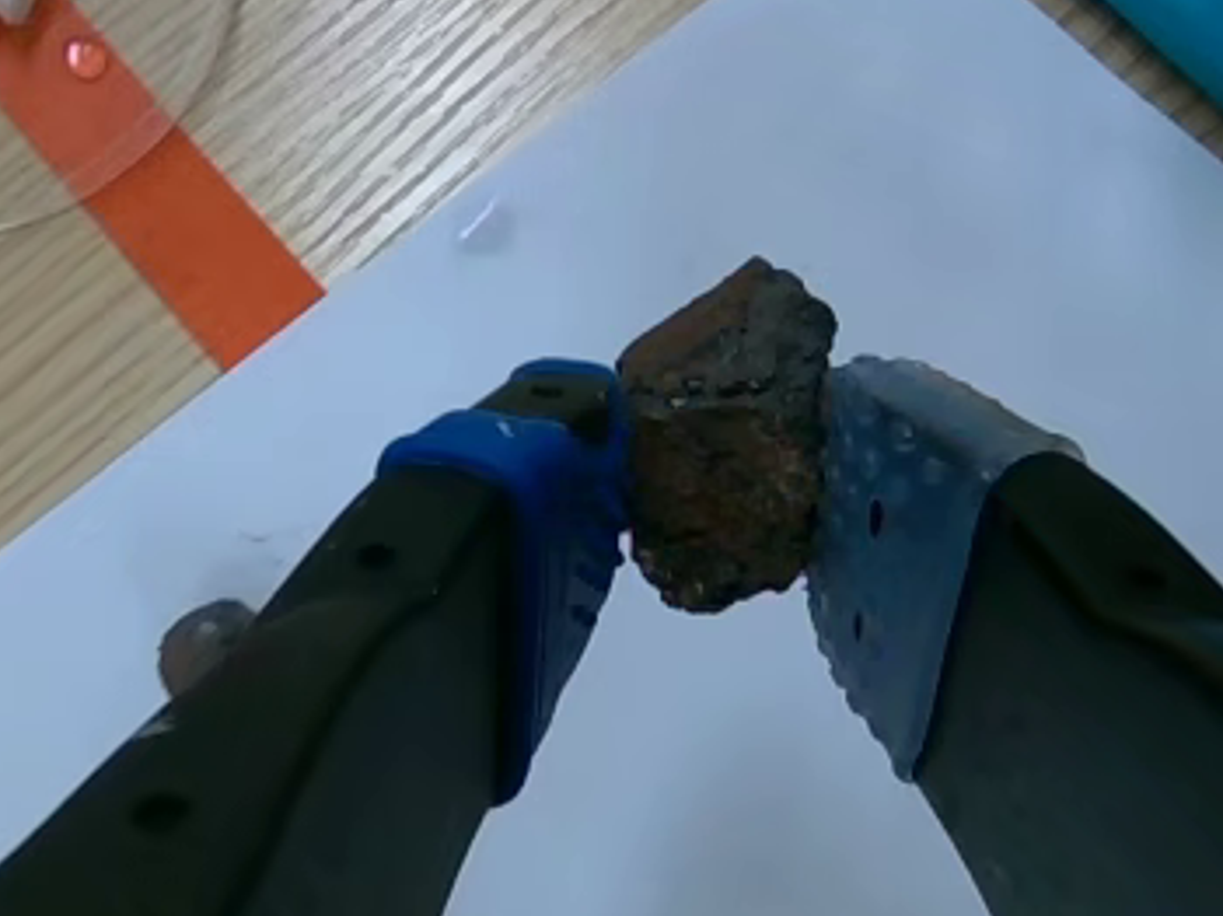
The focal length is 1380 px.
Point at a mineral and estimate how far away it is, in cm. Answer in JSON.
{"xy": [728, 459], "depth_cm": 13.6}
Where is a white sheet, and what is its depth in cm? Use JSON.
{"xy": [1112, 421], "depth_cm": 20.5}
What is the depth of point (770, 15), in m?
0.224
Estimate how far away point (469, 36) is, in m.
0.224
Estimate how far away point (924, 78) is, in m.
0.220
